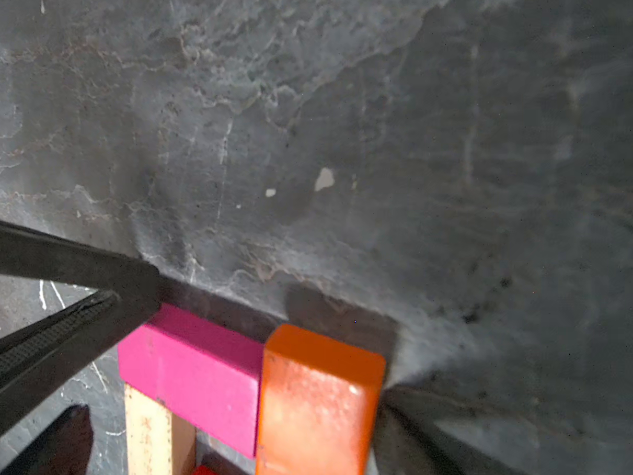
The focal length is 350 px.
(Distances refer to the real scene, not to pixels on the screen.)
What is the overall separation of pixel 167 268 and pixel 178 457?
0.07 metres

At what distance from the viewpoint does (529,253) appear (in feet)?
0.28

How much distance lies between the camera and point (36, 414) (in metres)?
0.19

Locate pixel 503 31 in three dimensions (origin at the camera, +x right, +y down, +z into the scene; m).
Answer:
(0.035, -0.037, 0.076)

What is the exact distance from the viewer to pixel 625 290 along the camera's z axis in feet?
0.26

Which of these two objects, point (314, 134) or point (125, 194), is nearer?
point (314, 134)

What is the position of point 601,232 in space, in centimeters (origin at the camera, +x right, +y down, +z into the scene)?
(5.1, -0.1, 7.9)

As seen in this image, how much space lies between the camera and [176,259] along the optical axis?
11.9 centimetres

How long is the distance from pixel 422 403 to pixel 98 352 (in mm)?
91

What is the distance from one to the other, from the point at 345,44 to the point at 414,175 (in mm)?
33

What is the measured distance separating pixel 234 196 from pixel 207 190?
0.034 feet

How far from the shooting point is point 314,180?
0.10 metres

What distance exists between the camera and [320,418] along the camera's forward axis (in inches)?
3.65

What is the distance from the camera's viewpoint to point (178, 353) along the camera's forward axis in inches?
4.18

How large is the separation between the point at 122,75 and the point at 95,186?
0.04 metres

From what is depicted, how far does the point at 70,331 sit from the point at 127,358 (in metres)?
0.03

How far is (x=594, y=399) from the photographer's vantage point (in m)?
0.09

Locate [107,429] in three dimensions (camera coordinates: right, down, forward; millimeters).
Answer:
(-103, 89, 159)

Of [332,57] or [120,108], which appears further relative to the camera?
[120,108]

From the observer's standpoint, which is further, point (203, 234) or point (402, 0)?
point (203, 234)

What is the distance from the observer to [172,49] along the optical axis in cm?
10.1
